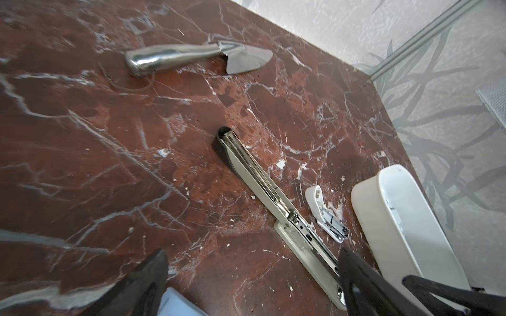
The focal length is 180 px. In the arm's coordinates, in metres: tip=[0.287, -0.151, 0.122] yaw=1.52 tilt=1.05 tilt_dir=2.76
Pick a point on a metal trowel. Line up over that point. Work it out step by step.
Metal trowel: at (148, 59)
Going straight down, the gripper lands at: (195, 259)
Error right in the image ≈ -0.091 m
Error up in the image ≈ 0.196 m
Image right, in the arm's axes = (cos(yaw), sin(yaw)) = (cos(1.52), sin(1.52)) = (0.051, 0.999)
Image up, in the arm's axes = (-sin(yaw), cos(yaw)) = (-0.999, 0.051)
Move = error right × image right + error up × image up = -0.091 × (0.051, 0.999) + 0.196 × (-0.999, 0.051) = (-0.200, -0.081) m
Target = tip + move = (0.287, -0.151) + (-0.200, -0.081) = (0.087, -0.232) m
Length of the move = √((-0.200)² + (-0.081)²) = 0.216 m
Lined up before moving (within 0.02 m)? 0.216 ≥ 0.02, so no
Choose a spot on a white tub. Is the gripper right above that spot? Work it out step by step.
White tub: at (394, 249)
Going straight down, the gripper lands at: (195, 259)
Error right in the image ≈ 0.297 m
Error up in the image ≈ 0.010 m
Image right, in the arm's axes = (cos(yaw), sin(yaw)) = (cos(1.52), sin(1.52)) = (0.051, 0.999)
Image up, in the arm's axes = (-sin(yaw), cos(yaw)) = (-0.999, 0.051)
Move = error right × image right + error up × image up = 0.297 × (0.051, 0.999) + 0.010 × (-0.999, 0.051) = (0.005, 0.297) m
Target = tip + move = (0.287, -0.151) + (0.005, 0.297) = (0.292, 0.146) m
Length of the move = √(0.005² + 0.297²) = 0.297 m
Lined up (within 0.02 m)? 0.297 ≥ 0.02, so no
